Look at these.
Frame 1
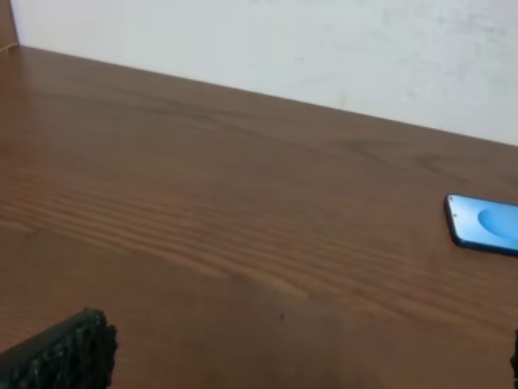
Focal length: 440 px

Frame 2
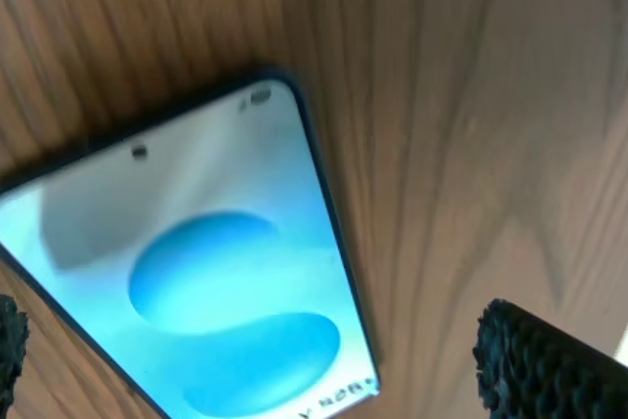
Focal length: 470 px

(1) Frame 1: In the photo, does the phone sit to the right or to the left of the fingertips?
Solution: Right.
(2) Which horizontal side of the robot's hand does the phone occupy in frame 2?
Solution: Left.
